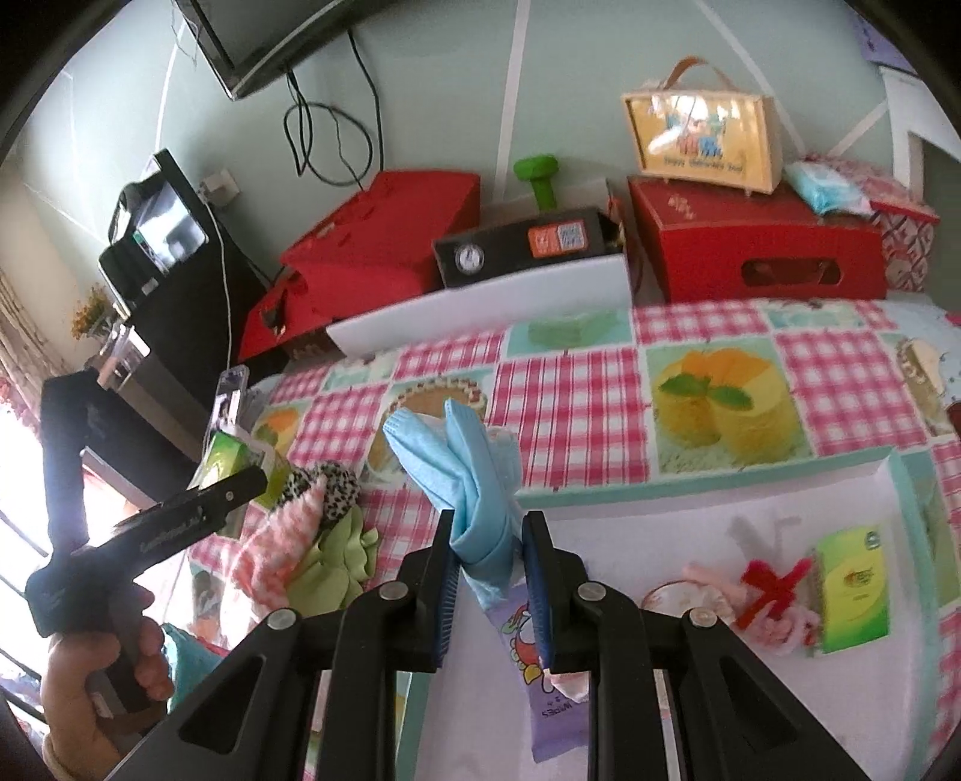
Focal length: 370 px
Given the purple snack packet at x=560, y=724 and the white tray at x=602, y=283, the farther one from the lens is the white tray.
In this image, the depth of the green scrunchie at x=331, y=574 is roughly 24 cm.
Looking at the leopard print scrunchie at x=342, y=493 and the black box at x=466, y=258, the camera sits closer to the leopard print scrunchie.
